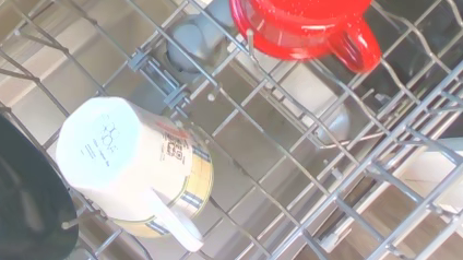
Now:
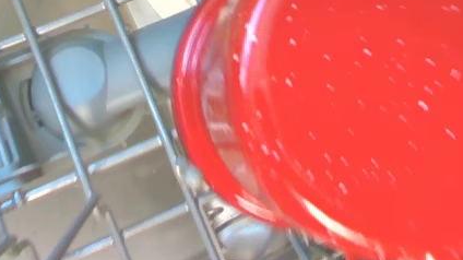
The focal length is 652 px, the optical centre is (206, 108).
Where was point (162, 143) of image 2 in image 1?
[240, 49]
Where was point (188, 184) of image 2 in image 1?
[259, 63]
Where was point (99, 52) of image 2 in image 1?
[194, 23]
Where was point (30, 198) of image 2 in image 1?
[192, 98]
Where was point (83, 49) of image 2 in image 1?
[186, 25]
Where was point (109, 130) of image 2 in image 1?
[213, 58]
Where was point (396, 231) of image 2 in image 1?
[327, 20]
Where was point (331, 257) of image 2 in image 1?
[390, 113]
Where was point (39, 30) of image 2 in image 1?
[162, 25]
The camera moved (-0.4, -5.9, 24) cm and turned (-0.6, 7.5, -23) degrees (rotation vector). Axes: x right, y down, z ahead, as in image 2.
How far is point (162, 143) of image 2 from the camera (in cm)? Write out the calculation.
Same point in image 1: (240, 49)
Lens distortion: small
Corrected for the turn = (240, 49) rotated by (0.6, -7.5, 23) degrees = (179, 43)
Parallax in y = 43 − 143 = -100 px
Pixels from centre = 43 − 108 = -65 px
Depth = (focal length × move down − pixels from centre × move ahead) ÷ parallax = (652 × (-5.9) − (-65) × 24) ÷ (-100) = (-3846.8 − (-1560)) ÷ (-100) = -2286.8 ÷ (-100) = 22.9 cm
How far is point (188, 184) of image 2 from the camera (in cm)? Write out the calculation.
Same point in image 1: (259, 63)
Lens distortion: small
Corrected for the turn = (259, 63) rotated by (0.6, -7.5, 23) degrees = (190, 64)
Parallax in y = 64 − 184 = -120 px
Pixels from centre = 64 − 108 = -44 px
Depth = (focal length × move down − pixels from centre × move ahead) ÷ parallax = (652 × (-5.9) − (-44) × 24) ÷ (-120) = (-3846.8 − (-1056)) ÷ (-120) = -2790.8 ÷ (-120) = 23.3 cm
